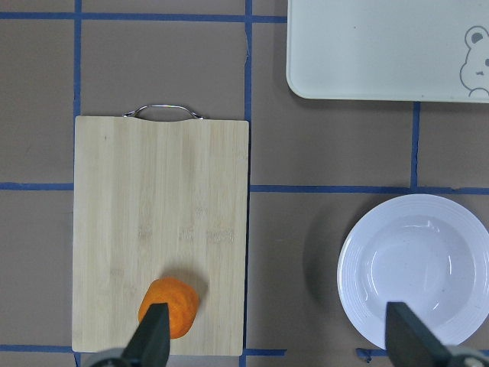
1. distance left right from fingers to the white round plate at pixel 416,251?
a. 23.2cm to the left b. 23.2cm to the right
b
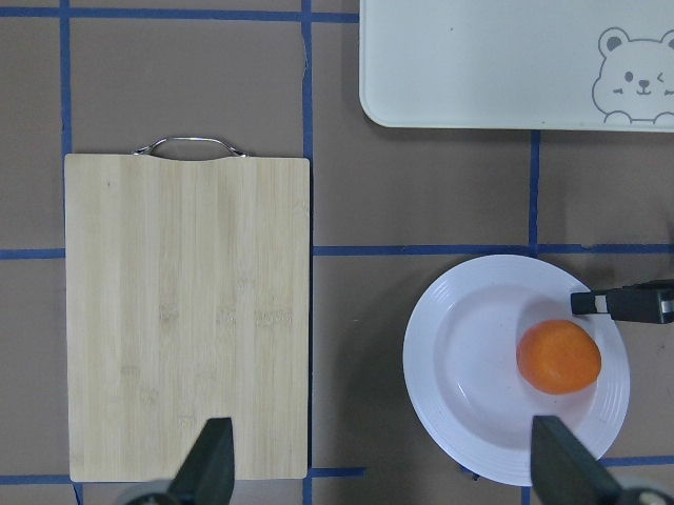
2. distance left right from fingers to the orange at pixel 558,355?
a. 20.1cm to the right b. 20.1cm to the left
a
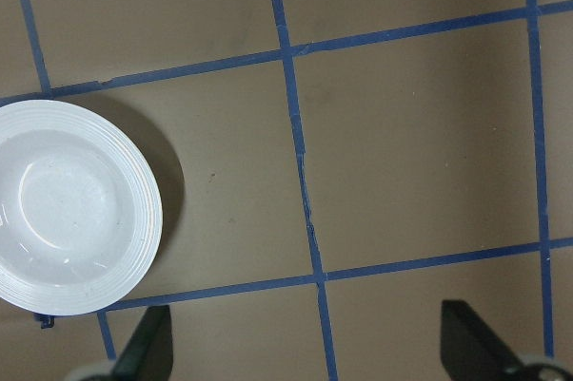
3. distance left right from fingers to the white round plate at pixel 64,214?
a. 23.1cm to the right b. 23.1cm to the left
b
